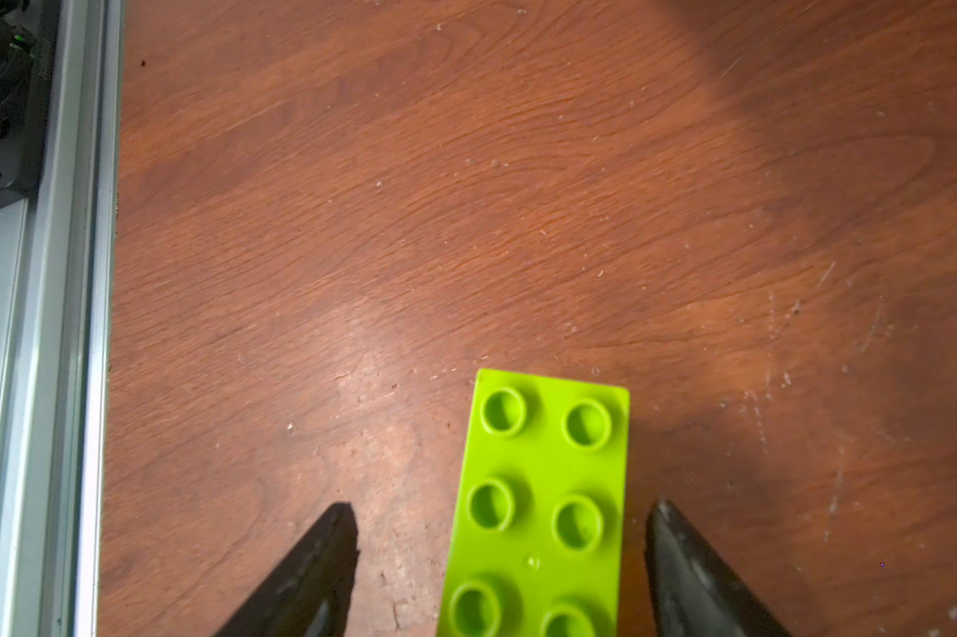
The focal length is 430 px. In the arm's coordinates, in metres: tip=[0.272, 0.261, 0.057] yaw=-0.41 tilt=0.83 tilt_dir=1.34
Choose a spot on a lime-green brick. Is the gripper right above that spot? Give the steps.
Lime-green brick: pixel (541, 505)
Spot straight below the gripper: (505, 528)
Error right in the picture: about 0.010 m
Error up in the picture: about 0.005 m
Picture right, in the arm's axes = (cos(yaw), sin(yaw)) = (cos(-0.41), sin(-0.41)) = (0.917, -0.399)
Picture up, in the arm's axes = (-sin(yaw), cos(yaw)) = (0.399, 0.917)
Move = error right * picture right + error up * picture up = 0.010 * (0.917, -0.399) + 0.005 * (0.399, 0.917) = (0.011, 0.001) m
New position = tip + move = (0.272, 0.261) + (0.011, 0.001) = (0.283, 0.262) m
Distance to move = sqrt(0.011^2 + 0.001^2) = 0.011 m
Lined up (within 0.02 m)? 0.011 < 0.02, so yes
